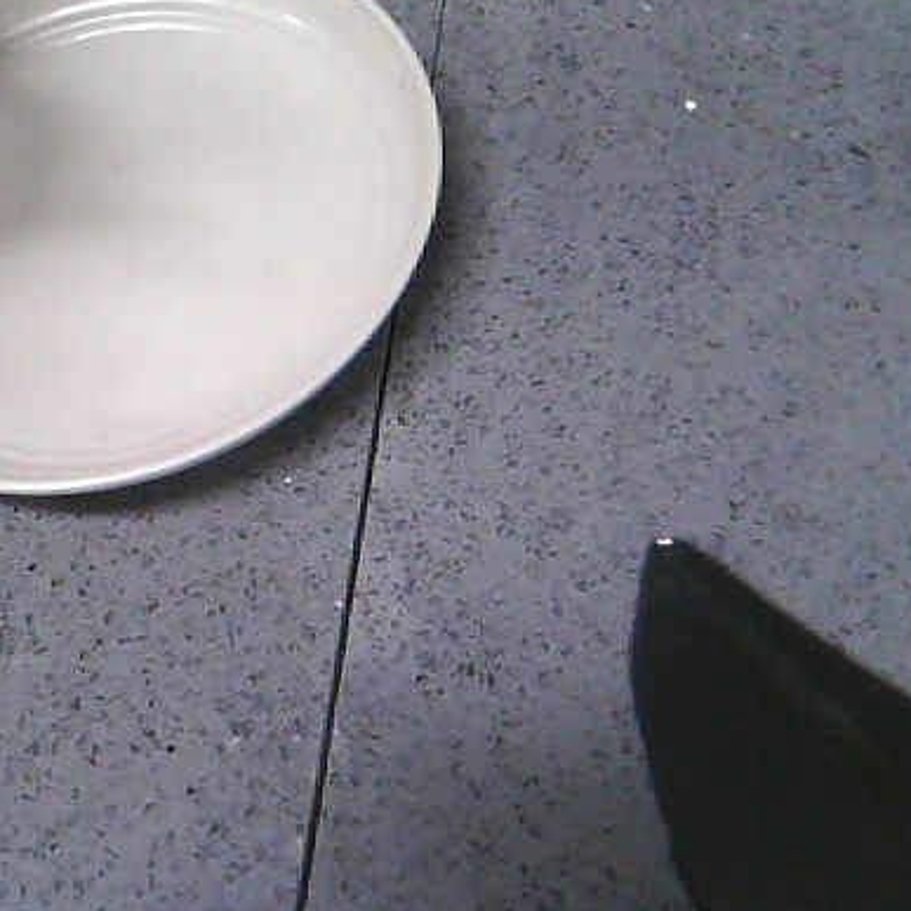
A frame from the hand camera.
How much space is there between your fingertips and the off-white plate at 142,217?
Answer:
23.7 centimeters
